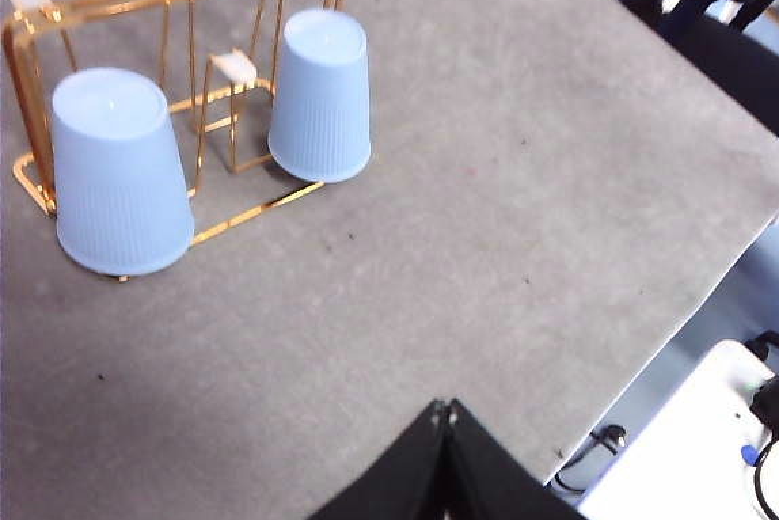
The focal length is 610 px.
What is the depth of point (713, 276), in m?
0.654
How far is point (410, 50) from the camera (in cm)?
69.6
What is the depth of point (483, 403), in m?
0.486
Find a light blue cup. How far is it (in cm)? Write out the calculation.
Position in the image: (125, 219)
Edge pixels: (116, 68), (128, 274)
Span in the image = sqrt((128 - 116)^2 + (274 - 68)^2) = 206 px
Actual span ≈ 12.9 cm
Distance = focal length * actual span / span in the image = 610 * 12.9 / 206 = 38.2 cm
